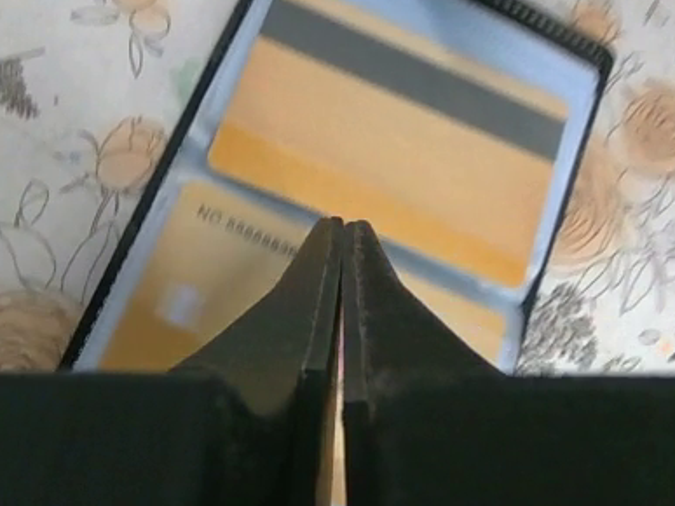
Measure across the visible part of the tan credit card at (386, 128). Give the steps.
True span ≈ 8.6 cm
Edge pixels: (243, 70), (548, 195)
Span in the image = sqrt((548 - 243)^2 + (195 - 70)^2) = 330 px
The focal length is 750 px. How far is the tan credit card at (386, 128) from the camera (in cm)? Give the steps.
Depth = focal length * true span / span in the image = 750 * 8.6 / 330 = 19.5 cm
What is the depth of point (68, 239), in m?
0.18
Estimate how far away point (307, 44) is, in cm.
19.0
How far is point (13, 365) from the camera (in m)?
0.17
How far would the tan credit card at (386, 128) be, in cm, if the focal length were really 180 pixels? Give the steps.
Depth = focal length * true span / span in the image = 180 * 8.6 / 330 = 4.7 cm
